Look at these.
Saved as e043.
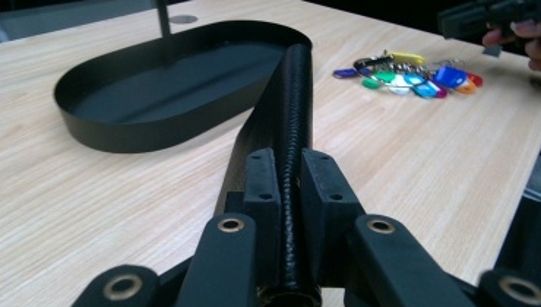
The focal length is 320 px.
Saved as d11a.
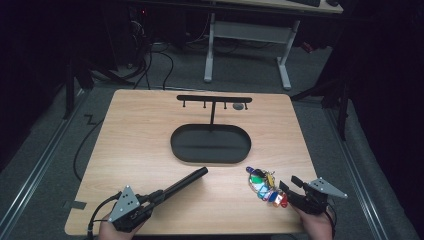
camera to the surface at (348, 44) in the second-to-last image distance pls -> 0.48 m or so.
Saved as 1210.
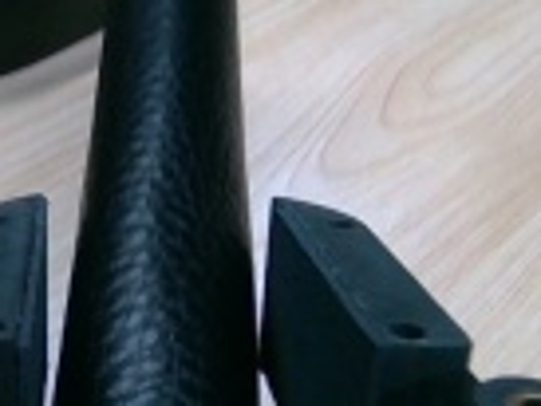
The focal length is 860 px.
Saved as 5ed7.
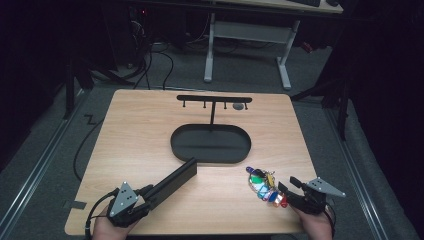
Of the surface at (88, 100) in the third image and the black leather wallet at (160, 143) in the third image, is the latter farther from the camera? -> No
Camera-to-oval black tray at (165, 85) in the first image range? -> Depth: 0.35 m.
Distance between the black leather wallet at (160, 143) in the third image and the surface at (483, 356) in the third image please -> Estimated: 0.12 m.
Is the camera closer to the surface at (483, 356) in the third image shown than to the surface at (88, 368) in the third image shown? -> No
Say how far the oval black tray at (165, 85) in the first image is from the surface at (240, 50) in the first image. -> Straight line: 0.13 m.
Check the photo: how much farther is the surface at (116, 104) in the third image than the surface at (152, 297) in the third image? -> My estimate is 0.04 m.
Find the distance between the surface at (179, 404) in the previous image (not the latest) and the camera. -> Roughly 0.08 m from the viewpoint.
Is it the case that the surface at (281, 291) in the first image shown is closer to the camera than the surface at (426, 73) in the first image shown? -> Yes
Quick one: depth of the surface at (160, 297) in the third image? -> 0.09 m from the camera.
